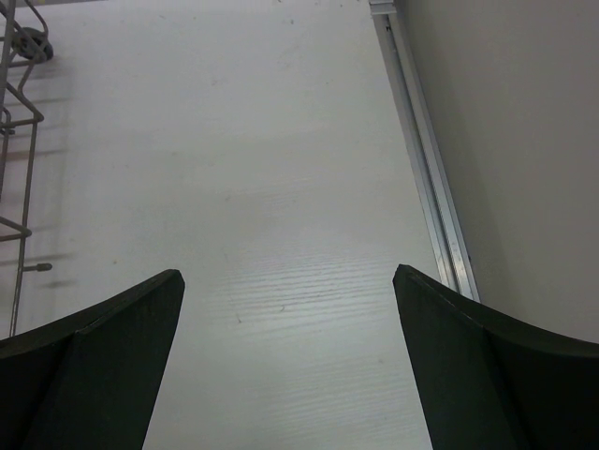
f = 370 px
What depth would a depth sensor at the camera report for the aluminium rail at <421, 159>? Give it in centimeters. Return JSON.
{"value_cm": 37.4}
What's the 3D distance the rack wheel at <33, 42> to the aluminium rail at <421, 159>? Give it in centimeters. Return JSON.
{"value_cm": 41.0}
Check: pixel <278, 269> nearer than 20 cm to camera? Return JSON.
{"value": false}
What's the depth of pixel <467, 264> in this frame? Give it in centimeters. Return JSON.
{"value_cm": 34.2}
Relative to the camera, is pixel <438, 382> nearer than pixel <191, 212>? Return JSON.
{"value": true}
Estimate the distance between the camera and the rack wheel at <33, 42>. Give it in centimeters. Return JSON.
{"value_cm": 36.9}
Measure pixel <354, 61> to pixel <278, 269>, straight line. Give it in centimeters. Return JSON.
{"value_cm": 24.3}
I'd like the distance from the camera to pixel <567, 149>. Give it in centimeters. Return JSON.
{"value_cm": 25.1}
